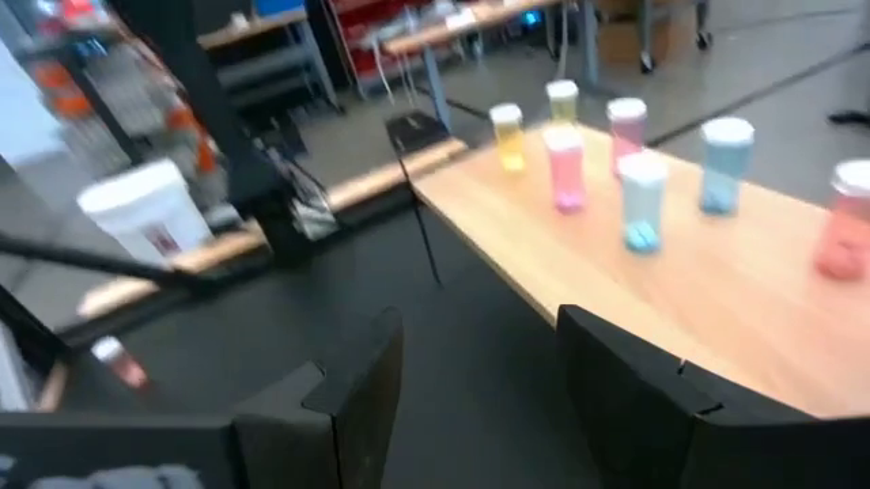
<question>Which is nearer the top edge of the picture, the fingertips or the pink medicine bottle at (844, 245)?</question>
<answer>The pink medicine bottle at (844, 245) is closer to the top edge than the fingertips.</answer>
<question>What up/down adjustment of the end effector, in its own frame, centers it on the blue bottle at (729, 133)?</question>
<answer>The TCP, moving up or down in the end effector's frame to center on the blue bottle at (729, 133), needs to go 2.6 centimeters up.</answer>
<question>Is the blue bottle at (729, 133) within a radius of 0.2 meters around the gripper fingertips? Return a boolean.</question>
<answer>false</answer>
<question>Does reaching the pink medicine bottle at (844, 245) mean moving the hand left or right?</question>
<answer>Right!</answer>
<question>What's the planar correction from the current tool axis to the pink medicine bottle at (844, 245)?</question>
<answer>It's 20.6 centimeters to the right and 2.5 centimeters down.</answer>
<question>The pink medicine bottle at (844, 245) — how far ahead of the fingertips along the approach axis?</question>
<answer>12.1 centimeters more.</answer>
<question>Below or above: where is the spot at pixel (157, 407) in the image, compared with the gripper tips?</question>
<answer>The spot at pixel (157, 407) appears below the gripper tips in the image.</answer>
